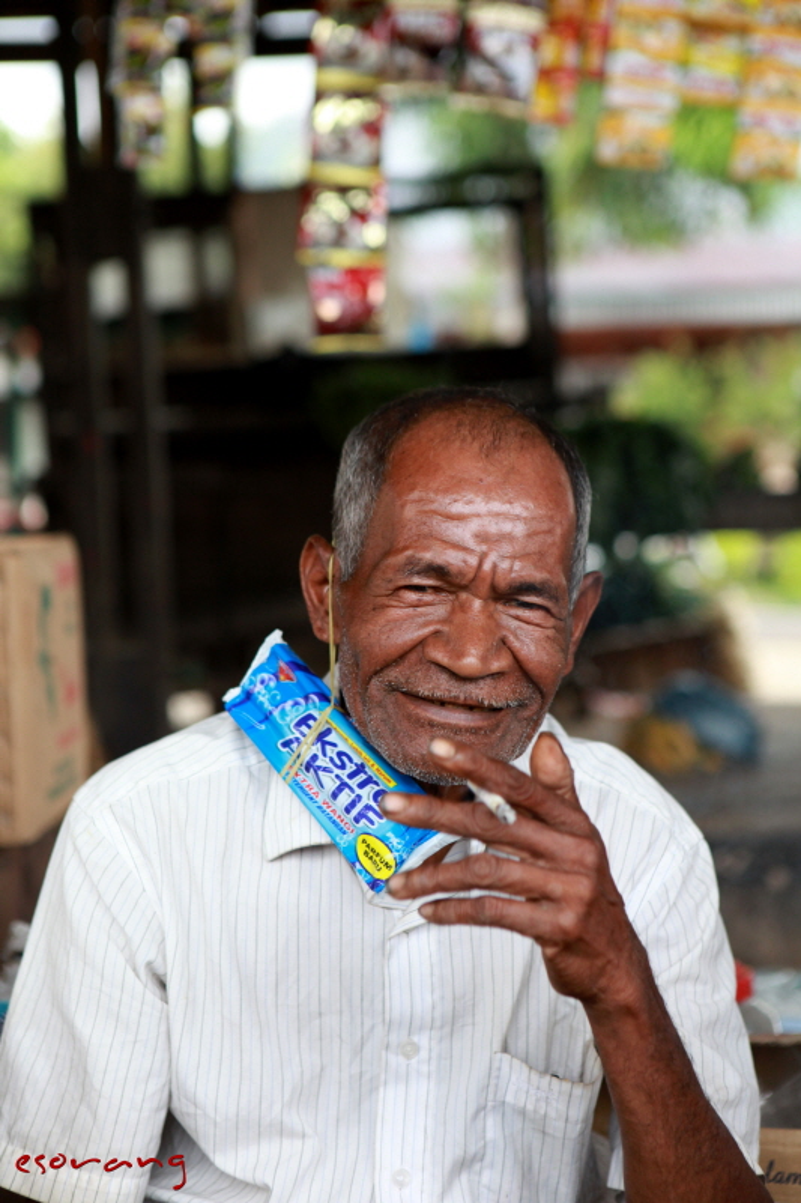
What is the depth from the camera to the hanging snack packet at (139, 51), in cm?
329.1
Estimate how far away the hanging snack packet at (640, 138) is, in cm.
344.7
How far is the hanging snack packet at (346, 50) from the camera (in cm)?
333.4
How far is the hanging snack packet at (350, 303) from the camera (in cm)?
351.6
